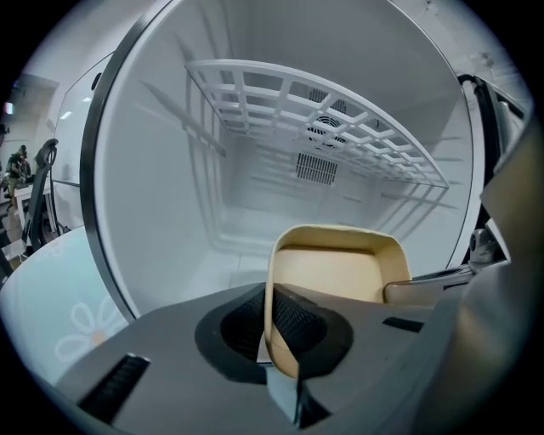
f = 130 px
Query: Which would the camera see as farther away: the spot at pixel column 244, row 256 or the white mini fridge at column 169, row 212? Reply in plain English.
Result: Of the two, the spot at pixel column 244, row 256 and the white mini fridge at column 169, row 212, the farther is the spot at pixel column 244, row 256.
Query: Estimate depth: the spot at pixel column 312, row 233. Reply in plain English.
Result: The spot at pixel column 312, row 233 has a depth from the camera of 12.6 centimetres.
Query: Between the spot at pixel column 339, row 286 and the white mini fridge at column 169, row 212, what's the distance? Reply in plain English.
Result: The distance from the spot at pixel column 339, row 286 to the white mini fridge at column 169, row 212 is 18.8 centimetres.
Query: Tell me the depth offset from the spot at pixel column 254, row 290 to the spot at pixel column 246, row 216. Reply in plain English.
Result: The depth gap between the spot at pixel column 254, row 290 and the farther spot at pixel column 246, row 216 is 16.3 centimetres.
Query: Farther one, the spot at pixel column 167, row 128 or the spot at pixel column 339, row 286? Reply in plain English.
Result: Of the spot at pixel column 167, row 128 and the spot at pixel column 339, row 286, the more remote from the camera is the spot at pixel column 339, row 286.
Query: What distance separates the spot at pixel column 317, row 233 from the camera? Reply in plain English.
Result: The spot at pixel column 317, row 233 lies at roughly 12.5 centimetres from the camera.
